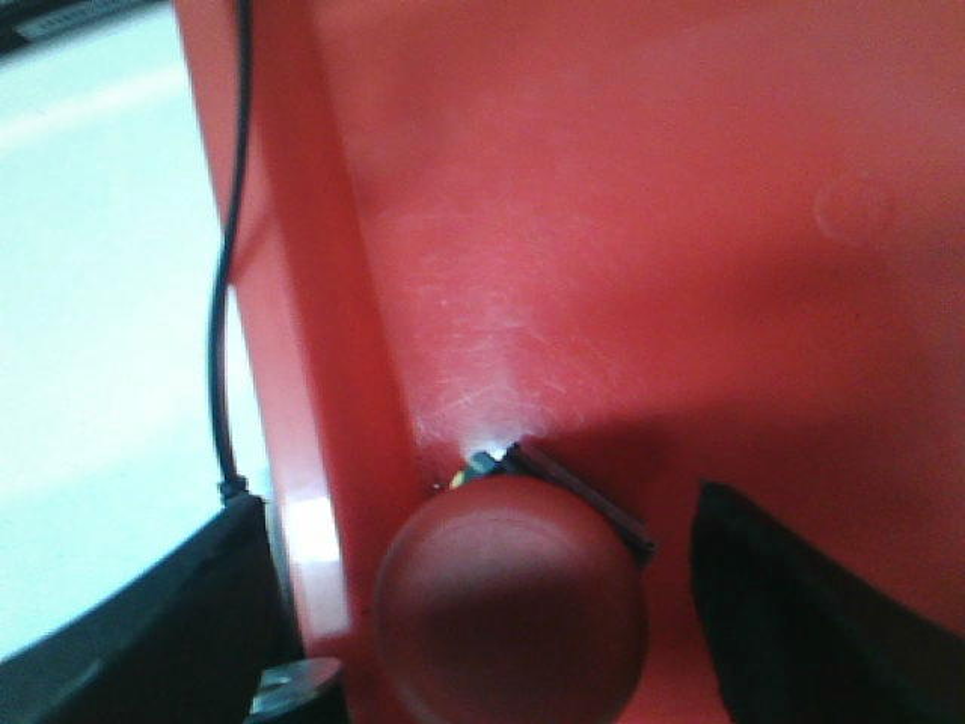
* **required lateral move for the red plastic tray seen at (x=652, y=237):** right
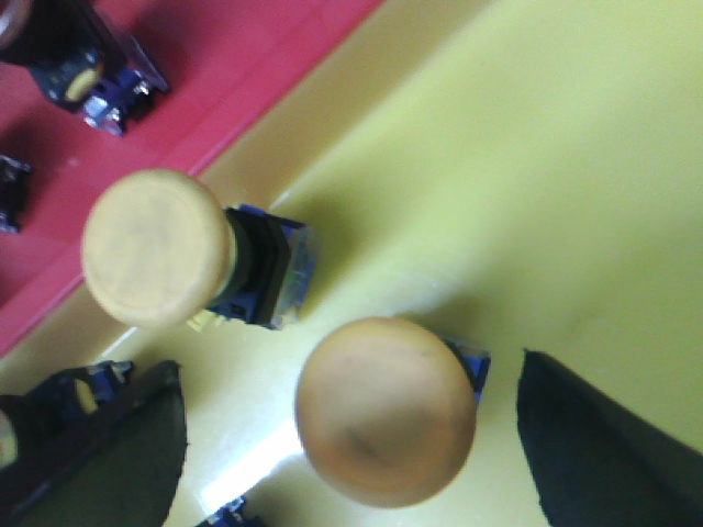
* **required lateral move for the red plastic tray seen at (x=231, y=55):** left
